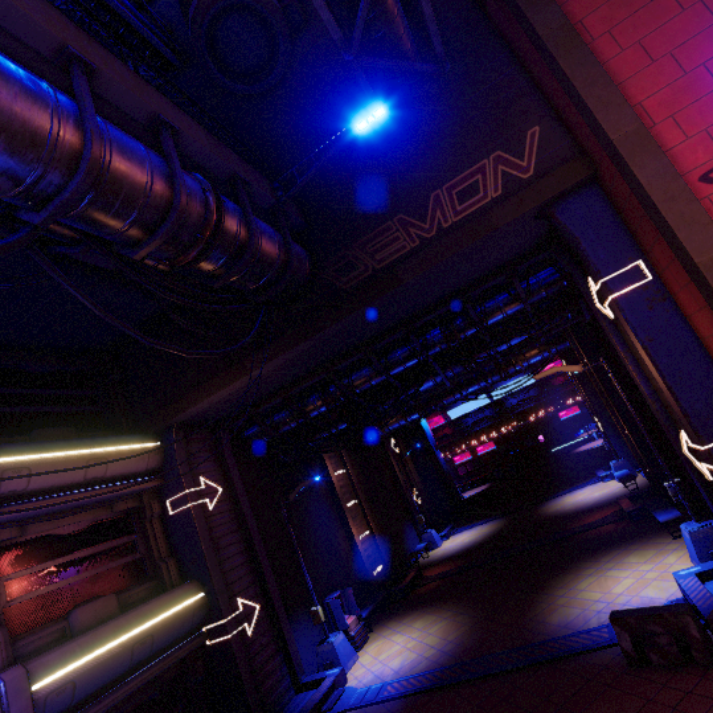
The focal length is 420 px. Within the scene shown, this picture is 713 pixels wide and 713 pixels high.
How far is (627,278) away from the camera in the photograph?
875 centimetres

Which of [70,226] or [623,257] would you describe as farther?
[623,257]

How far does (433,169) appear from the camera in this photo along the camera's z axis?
10.7 m

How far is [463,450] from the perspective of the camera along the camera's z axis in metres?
58.2

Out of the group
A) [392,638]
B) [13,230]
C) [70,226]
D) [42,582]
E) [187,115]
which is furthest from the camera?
[392,638]

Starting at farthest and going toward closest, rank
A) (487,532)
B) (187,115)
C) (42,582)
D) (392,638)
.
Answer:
(487,532)
(392,638)
(42,582)
(187,115)

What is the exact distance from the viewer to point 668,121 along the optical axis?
6915mm

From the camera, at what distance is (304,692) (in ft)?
42.5

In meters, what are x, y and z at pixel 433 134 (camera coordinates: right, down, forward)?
(1.98, -5.65, 10.85)

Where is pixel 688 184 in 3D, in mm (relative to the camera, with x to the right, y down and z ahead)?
(5375, -2772, 6705)

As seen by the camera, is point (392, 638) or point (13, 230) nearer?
point (13, 230)

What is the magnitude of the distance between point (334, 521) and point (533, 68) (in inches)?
718

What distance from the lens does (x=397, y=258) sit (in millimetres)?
10679

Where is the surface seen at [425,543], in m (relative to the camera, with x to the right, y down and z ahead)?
(4.08, 10.95, 24.41)

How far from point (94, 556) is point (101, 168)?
10.2 meters

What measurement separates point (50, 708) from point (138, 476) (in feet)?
18.4

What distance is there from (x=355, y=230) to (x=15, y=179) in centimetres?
726

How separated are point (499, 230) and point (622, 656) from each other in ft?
31.1

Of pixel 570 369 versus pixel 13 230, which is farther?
pixel 570 369

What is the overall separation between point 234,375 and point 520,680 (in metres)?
10.3

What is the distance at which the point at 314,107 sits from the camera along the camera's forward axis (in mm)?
12802

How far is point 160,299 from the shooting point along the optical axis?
13.2 m

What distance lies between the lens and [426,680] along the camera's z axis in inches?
422
